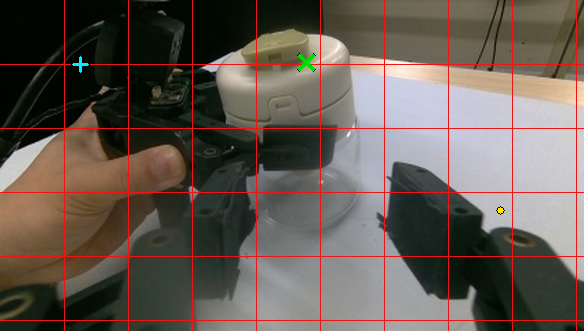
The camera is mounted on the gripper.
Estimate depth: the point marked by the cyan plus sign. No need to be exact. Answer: Approximately 67 cm.
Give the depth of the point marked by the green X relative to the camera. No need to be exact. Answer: Approximately 15 cm.
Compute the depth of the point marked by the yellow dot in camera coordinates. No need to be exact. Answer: Approximately 20 cm.
